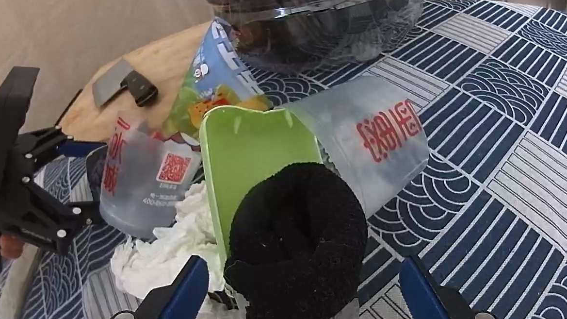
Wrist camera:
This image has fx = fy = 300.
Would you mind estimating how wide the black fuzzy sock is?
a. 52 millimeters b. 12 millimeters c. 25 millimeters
a. 52 millimeters
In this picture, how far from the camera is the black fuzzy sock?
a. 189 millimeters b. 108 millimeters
b. 108 millimeters
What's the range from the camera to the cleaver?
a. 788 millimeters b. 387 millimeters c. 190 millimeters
b. 387 millimeters
